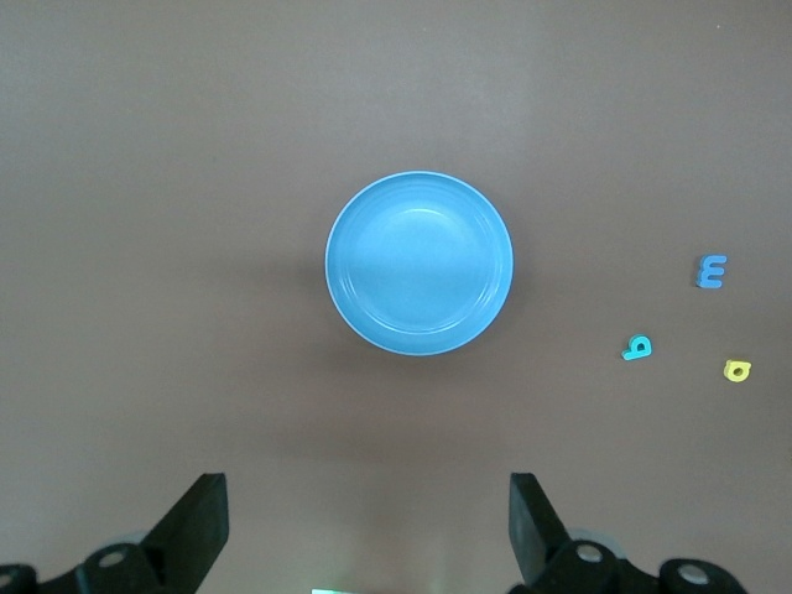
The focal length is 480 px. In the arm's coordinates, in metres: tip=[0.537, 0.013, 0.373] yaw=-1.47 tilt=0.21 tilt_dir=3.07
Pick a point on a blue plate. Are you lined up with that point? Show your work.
Blue plate: pixel (418, 259)
Where the gripper would land: (401, 260)
Offset right in the picture ≈ 0.018 m
Offset up in the picture ≈ 0.001 m
Picture right, in the arm's axes = (cos(yaw), sin(yaw)) = (cos(-1.47), sin(-1.47)) = (0.101, -0.995)
Picture up, in the arm's axes = (-sin(yaw), cos(yaw)) = (0.995, 0.101)
Move = offset right × picture right + offset up × picture up = 0.018 × (0.101, -0.995) + 0.001 × (0.995, 0.101) = (0.003, -0.018) m
New position = tip + move = (0.537, 0.013) + (0.003, -0.018) = (0.540, -0.005) m
Length of the move = √(0.003² + (-0.018)²) = 0.018 m
Lined up (within 0.02 m)? 0.018 < 0.02, so yes
